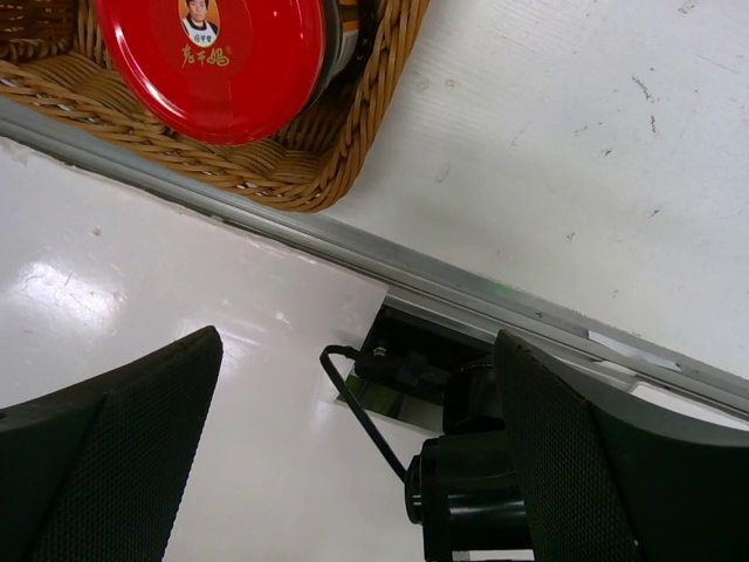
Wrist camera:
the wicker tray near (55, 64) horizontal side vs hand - left
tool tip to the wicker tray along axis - 0.167 metres
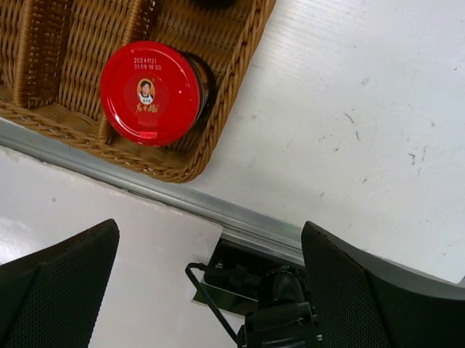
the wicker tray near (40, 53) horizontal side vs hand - left
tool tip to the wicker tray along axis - 0.205 metres
